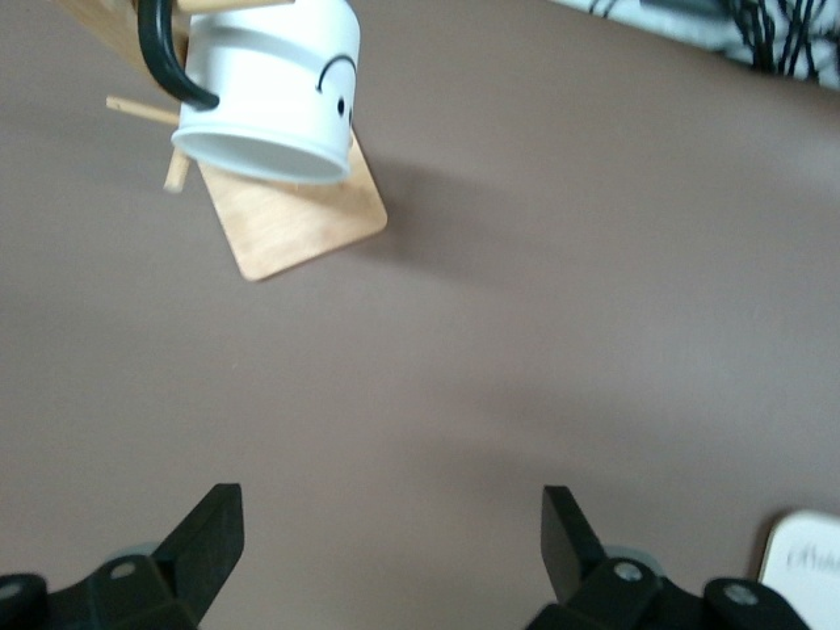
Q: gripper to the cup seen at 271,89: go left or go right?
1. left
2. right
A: 1
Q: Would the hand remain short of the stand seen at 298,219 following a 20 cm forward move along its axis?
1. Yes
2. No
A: 1
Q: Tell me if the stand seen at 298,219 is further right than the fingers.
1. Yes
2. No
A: 2
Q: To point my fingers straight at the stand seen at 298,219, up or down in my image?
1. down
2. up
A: 2
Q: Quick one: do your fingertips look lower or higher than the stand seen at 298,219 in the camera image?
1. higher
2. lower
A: 2
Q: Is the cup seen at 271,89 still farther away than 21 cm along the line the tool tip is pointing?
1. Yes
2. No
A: 2
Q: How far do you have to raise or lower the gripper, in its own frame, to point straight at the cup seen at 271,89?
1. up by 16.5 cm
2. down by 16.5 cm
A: 1
